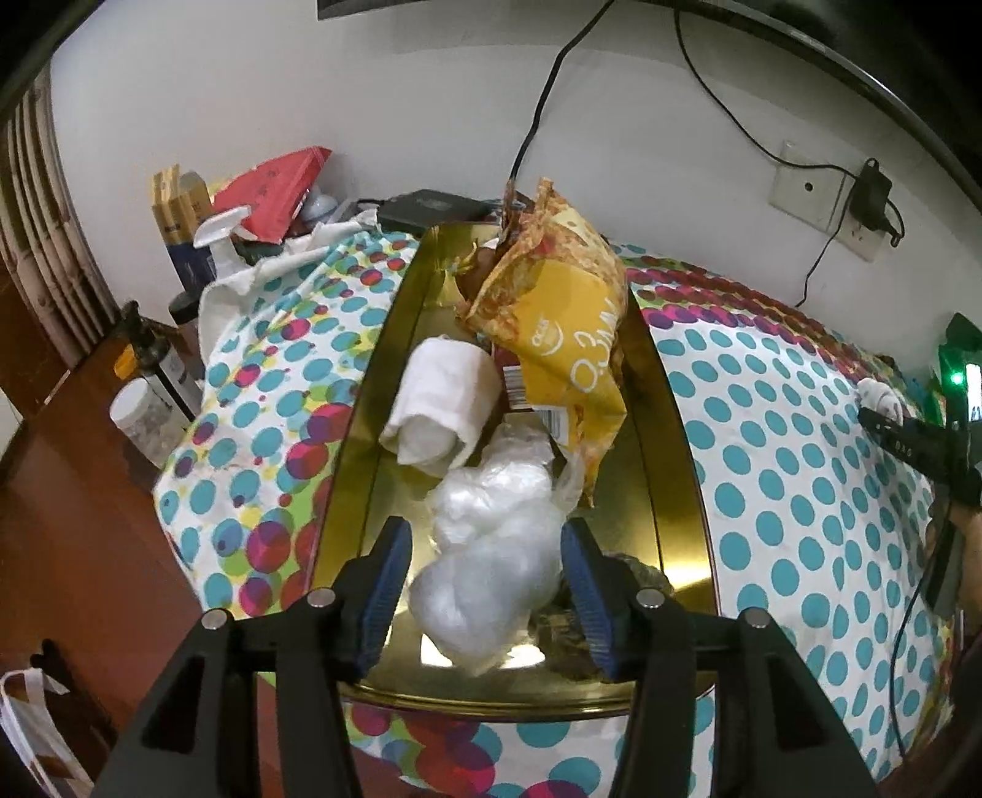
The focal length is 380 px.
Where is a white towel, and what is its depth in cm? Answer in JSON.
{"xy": [448, 395], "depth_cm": 16.2}
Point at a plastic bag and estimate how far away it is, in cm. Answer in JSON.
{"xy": [499, 514], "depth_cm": 15.6}
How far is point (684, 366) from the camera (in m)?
0.27
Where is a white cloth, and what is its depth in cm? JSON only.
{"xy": [226, 300], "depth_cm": 32.0}
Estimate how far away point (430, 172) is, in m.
0.43
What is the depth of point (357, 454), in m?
0.17
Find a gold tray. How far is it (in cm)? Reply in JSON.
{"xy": [649, 516], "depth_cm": 18.9}
